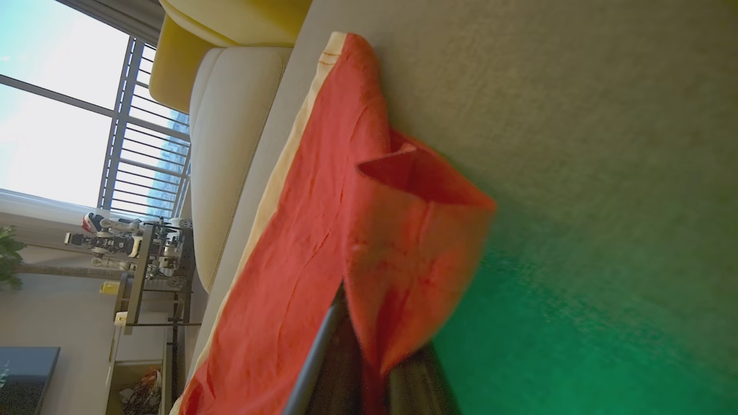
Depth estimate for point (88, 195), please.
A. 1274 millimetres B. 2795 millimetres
B
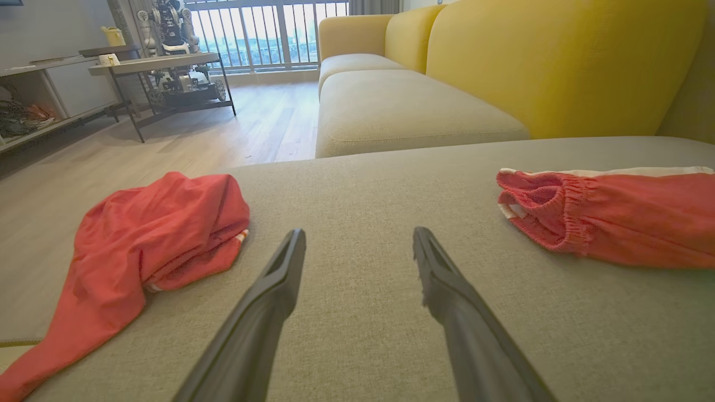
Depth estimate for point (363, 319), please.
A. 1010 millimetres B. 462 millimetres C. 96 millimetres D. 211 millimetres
D
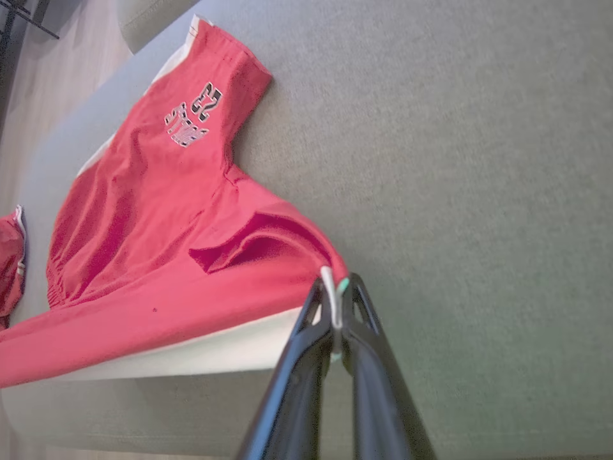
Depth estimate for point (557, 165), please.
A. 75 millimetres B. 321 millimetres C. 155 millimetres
C
